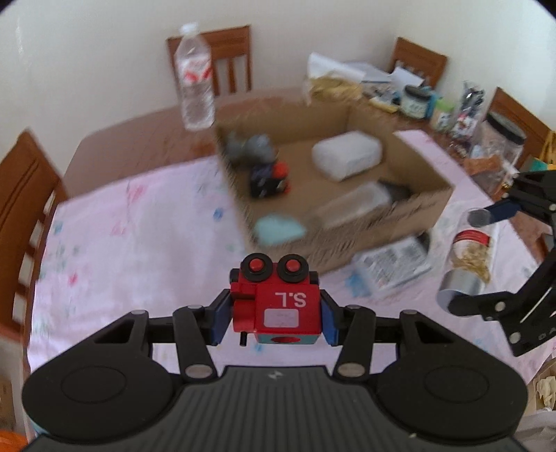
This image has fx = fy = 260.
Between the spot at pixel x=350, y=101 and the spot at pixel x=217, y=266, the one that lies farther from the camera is the spot at pixel x=350, y=101.
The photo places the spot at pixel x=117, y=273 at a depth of 26.9 centimeters.
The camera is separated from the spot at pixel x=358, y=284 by 26.9 centimeters.
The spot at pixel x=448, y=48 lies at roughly 84.3 centimeters from the camera.
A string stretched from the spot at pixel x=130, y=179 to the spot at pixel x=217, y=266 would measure 23.9 centimeters.
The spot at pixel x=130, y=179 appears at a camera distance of 37.8 centimeters.
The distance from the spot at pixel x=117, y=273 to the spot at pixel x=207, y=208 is 14.6 centimeters.
